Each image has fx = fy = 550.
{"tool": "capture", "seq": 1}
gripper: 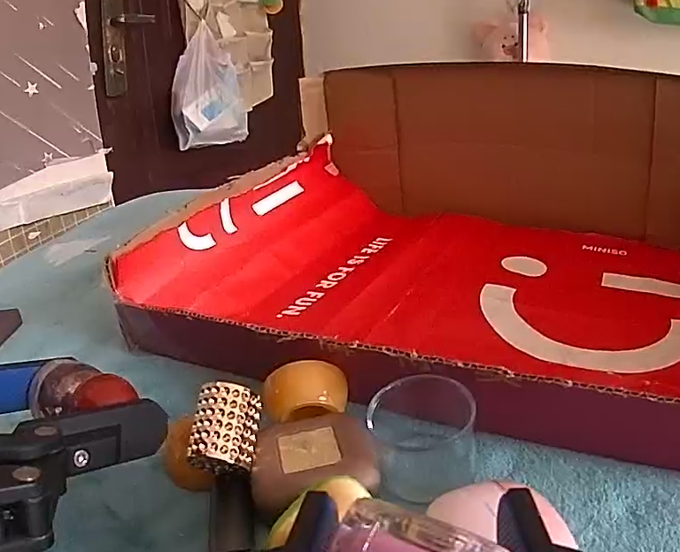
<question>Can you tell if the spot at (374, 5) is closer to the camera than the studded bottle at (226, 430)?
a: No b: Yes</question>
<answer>a</answer>
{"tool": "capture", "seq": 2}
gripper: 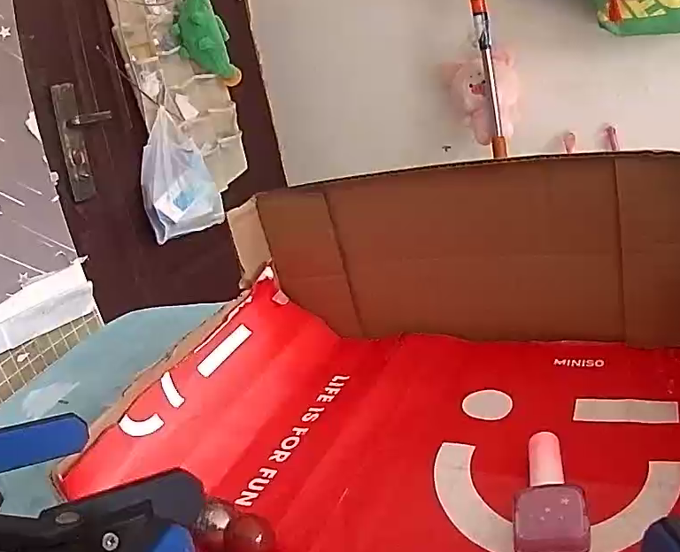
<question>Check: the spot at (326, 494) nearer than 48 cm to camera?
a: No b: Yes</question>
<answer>b</answer>
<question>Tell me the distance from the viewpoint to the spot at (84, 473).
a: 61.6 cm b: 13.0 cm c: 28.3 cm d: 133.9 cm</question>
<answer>c</answer>
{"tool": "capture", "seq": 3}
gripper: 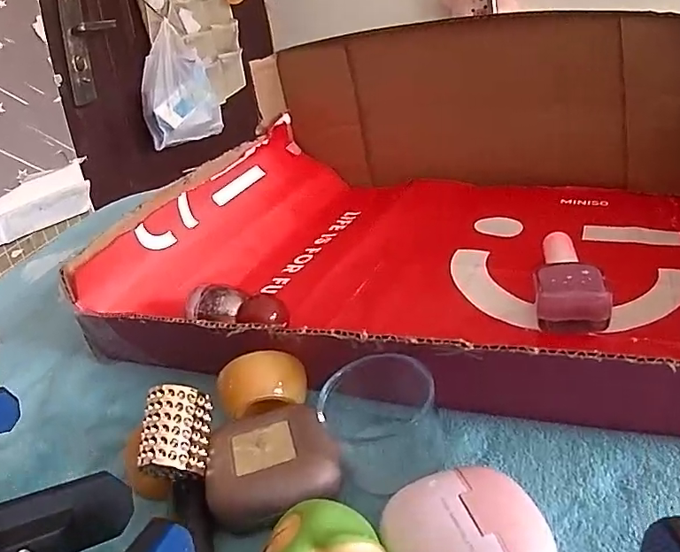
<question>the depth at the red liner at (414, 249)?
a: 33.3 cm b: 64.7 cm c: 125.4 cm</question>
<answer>a</answer>
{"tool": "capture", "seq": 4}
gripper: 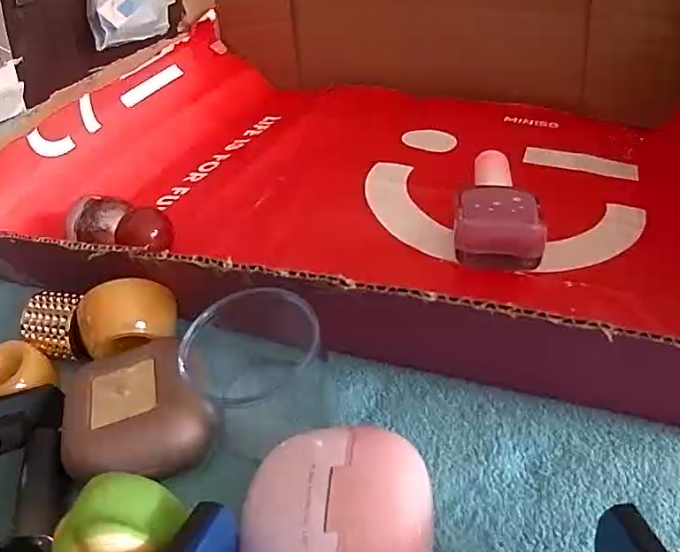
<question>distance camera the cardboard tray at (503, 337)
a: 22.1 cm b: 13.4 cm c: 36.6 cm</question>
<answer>b</answer>
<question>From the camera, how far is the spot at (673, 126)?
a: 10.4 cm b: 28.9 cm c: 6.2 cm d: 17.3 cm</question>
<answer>b</answer>
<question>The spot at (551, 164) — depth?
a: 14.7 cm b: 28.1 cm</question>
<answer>b</answer>
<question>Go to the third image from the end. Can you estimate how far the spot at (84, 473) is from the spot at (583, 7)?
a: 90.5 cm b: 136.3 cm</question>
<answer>b</answer>
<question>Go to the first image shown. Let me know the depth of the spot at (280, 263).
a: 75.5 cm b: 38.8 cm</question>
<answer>b</answer>
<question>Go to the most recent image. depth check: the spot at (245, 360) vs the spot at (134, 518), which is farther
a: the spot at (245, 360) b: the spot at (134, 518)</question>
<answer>a</answer>
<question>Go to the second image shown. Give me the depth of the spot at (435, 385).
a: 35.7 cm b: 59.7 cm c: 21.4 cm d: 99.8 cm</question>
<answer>a</answer>
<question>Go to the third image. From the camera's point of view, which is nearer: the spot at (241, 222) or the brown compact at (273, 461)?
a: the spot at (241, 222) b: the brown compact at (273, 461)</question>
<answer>b</answer>
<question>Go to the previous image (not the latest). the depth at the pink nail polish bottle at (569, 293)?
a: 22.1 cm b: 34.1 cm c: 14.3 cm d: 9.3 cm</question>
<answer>a</answer>
